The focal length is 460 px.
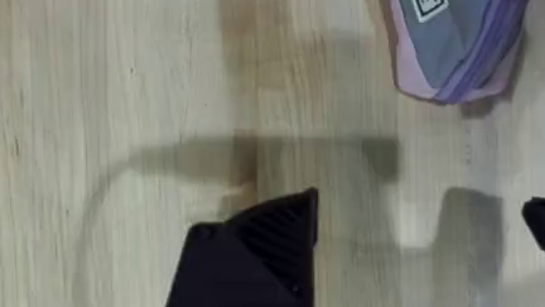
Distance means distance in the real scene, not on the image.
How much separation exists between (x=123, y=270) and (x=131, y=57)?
134 mm

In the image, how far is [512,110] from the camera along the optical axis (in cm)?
29.5

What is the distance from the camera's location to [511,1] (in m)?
0.214

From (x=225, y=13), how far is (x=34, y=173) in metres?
0.156

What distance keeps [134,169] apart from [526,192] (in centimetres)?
25.6

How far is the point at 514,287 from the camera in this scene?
0.287m

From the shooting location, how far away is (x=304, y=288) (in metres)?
0.136

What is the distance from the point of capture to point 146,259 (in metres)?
0.296

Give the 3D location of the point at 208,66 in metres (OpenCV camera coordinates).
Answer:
(-0.040, -0.055, 0.303)

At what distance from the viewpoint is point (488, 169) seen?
293 mm

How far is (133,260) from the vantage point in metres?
0.296

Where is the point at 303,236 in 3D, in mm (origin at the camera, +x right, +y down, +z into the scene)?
(11, 30, 164)

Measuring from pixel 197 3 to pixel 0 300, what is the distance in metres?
0.222

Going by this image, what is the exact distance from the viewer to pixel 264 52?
0.993 ft

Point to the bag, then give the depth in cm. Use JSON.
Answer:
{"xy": [456, 17], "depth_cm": 23.8}
